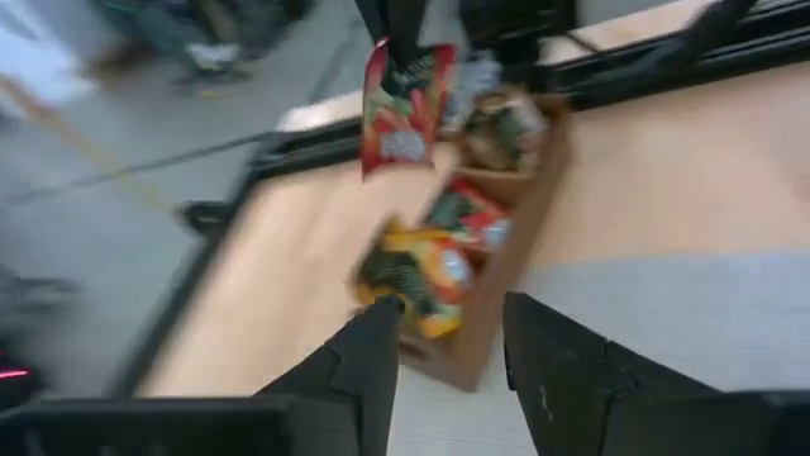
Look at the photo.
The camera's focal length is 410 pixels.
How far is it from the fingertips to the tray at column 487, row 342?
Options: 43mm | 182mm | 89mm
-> 182mm
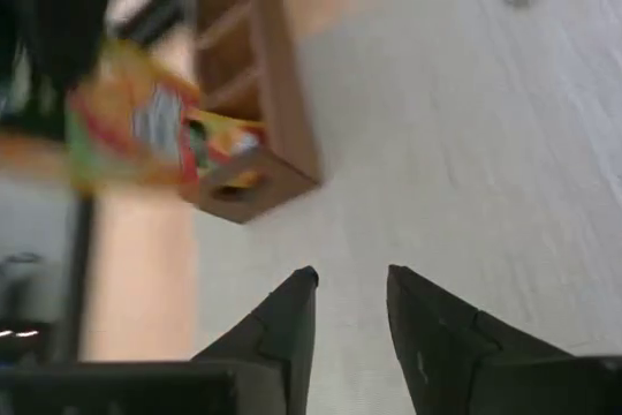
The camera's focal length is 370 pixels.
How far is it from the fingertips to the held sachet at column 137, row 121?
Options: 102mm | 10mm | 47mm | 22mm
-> 102mm
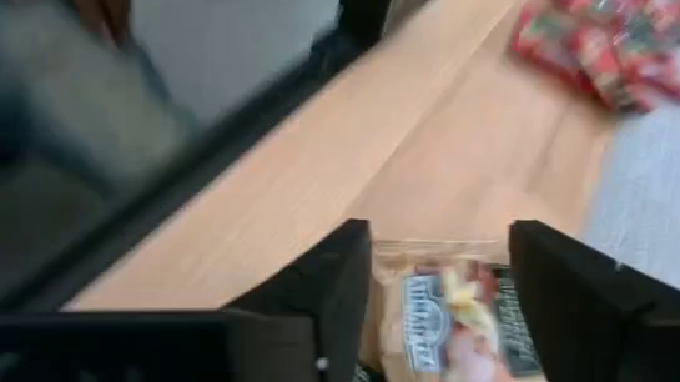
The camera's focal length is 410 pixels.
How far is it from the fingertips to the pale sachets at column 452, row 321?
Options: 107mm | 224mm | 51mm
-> 51mm
